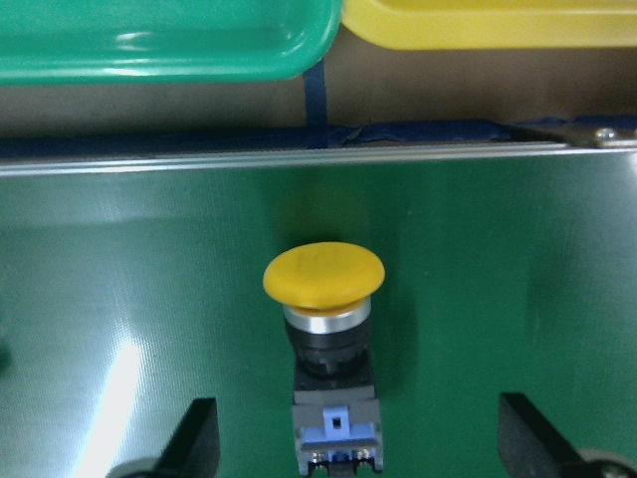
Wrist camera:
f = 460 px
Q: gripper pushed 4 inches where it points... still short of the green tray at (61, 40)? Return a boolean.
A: false
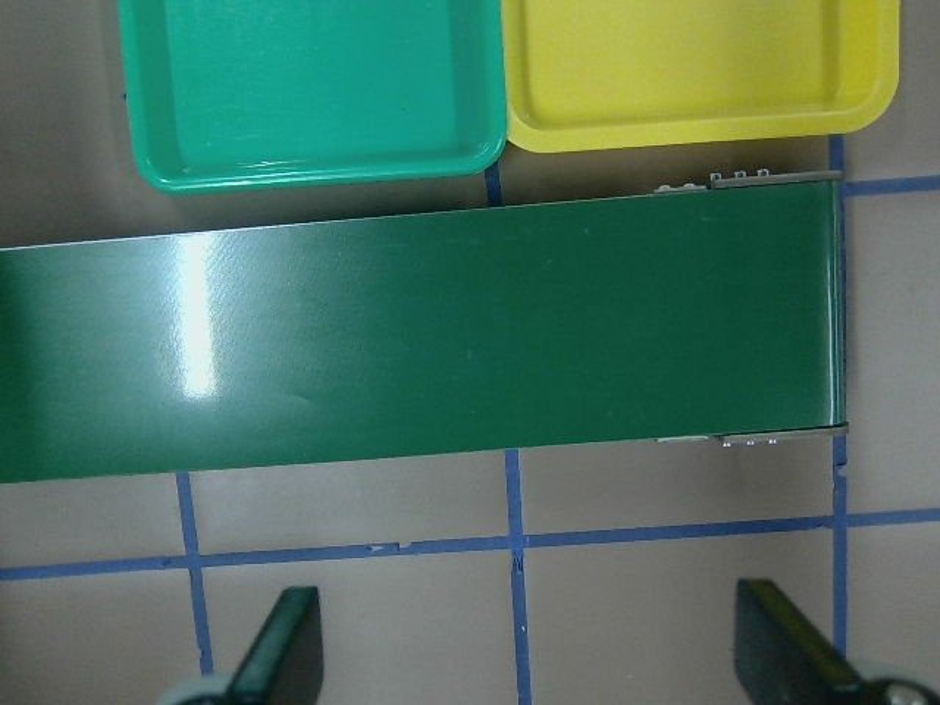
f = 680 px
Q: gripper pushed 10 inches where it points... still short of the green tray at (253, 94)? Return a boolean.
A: true
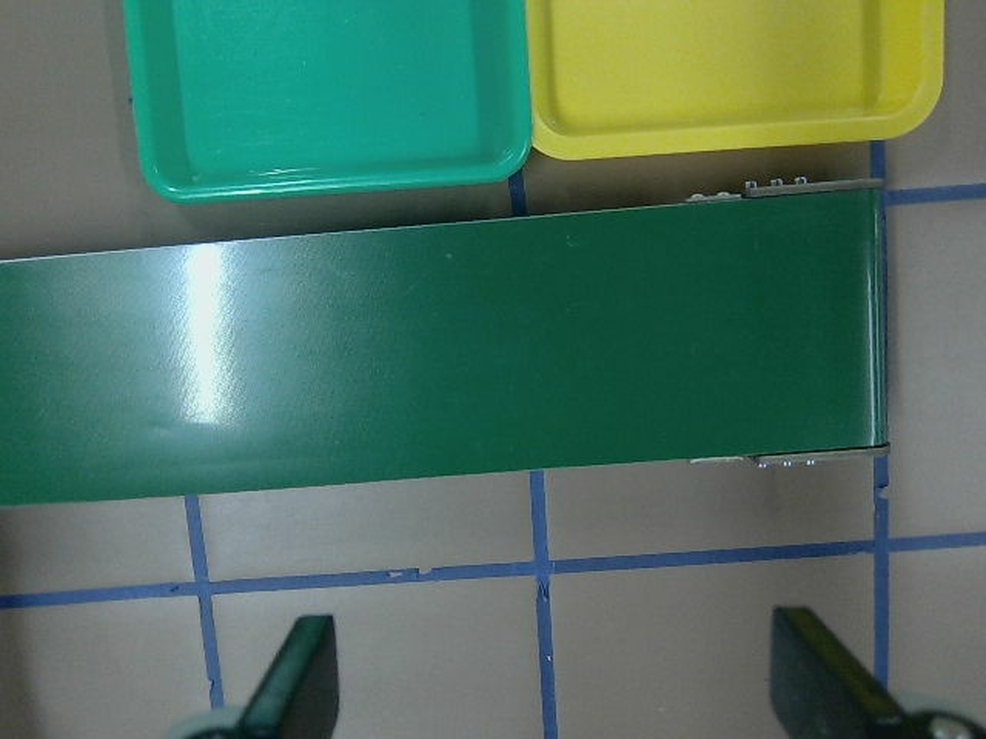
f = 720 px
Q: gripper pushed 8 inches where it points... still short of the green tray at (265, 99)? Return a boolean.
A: true
